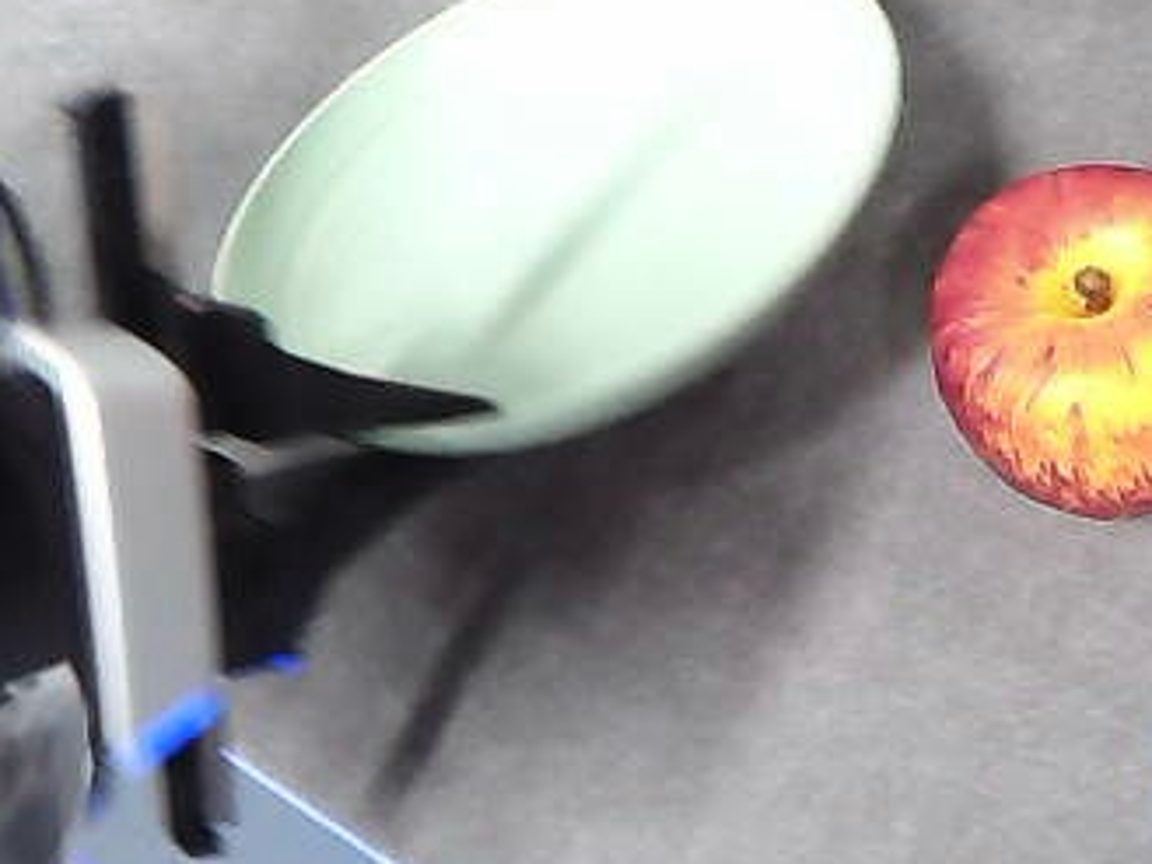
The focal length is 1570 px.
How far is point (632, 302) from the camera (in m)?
0.41
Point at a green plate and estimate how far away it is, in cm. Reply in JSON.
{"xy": [579, 187], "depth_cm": 45.0}
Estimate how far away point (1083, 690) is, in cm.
35.4
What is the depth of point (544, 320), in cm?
42.5
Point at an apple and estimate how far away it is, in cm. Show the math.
Position in the image: (1101, 334)
Opposite edges: (1099, 166), (1099, 519)
Size in pixels = 519 - 166 = 353 px
True size ≈ 7.6 cm
Depth = focal length * true size / size in pixels = 1570 * 7.6 / 353 = 33.8 cm
